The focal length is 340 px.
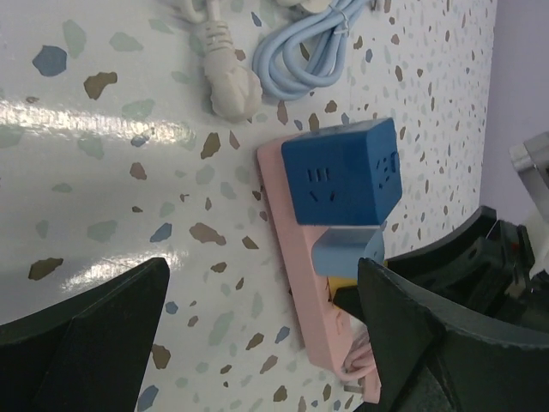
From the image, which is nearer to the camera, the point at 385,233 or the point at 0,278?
the point at 0,278

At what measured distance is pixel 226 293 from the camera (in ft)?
0.800

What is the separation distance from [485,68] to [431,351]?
0.744m

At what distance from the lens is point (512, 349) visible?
5.3cm

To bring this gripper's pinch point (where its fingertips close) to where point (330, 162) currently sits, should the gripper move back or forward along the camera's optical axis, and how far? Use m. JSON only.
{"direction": "forward", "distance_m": 0.052}

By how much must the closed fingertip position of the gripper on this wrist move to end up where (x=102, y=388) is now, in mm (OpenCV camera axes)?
(-41, 25, -56)

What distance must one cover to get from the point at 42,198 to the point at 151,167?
5.7cm

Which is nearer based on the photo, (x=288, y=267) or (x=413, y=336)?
(x=413, y=336)

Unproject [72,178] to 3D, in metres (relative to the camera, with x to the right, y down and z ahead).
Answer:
(-0.104, -0.015, 0.167)

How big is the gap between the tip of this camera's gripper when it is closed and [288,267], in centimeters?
12.0

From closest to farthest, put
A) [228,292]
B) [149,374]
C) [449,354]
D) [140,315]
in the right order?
1. [449,354]
2. [140,315]
3. [149,374]
4. [228,292]

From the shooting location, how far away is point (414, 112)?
1.441 ft

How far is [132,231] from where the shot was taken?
19.1 centimetres

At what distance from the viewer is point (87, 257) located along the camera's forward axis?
17.5cm

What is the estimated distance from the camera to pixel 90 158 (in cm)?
17.2

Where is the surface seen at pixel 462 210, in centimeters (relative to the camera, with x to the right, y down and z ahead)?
(34.6, 0.4, 62.9)

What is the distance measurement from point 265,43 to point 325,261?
16.4 cm

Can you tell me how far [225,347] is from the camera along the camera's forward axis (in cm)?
24.7

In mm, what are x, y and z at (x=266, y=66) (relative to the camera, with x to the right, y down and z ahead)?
(-10, -101, 236)

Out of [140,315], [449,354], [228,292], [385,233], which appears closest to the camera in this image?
[449,354]

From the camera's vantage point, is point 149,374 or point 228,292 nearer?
point 149,374

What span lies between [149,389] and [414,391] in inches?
7.03

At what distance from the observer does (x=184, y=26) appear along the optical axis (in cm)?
20.1

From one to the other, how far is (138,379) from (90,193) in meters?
0.102

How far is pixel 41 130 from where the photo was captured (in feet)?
0.511

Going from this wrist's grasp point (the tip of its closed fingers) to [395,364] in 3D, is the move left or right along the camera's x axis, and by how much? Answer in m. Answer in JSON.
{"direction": "right", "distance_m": 0.044}

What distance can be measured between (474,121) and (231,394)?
634 mm
